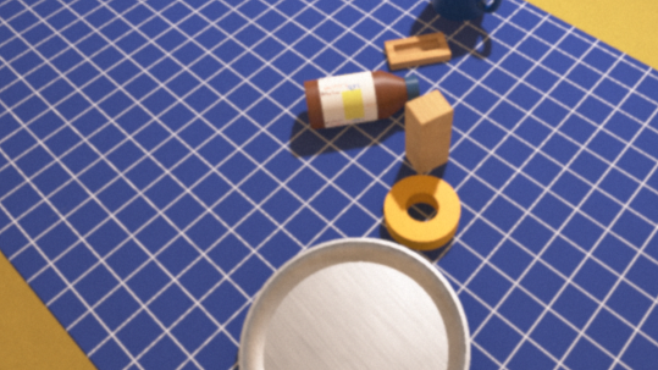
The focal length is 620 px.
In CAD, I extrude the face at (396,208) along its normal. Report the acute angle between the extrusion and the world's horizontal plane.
90°
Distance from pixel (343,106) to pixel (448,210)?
15 centimeters
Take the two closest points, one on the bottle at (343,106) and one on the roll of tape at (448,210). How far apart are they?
8 centimeters
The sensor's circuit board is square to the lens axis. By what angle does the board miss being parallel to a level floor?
32°
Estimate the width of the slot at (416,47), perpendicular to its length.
2 centimeters
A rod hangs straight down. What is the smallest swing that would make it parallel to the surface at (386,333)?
90°
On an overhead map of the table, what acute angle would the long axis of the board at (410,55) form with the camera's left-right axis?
9°
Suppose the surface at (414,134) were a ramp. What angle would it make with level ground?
90°
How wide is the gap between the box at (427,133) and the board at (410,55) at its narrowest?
11 centimeters
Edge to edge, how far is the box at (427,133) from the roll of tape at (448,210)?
1 centimeter
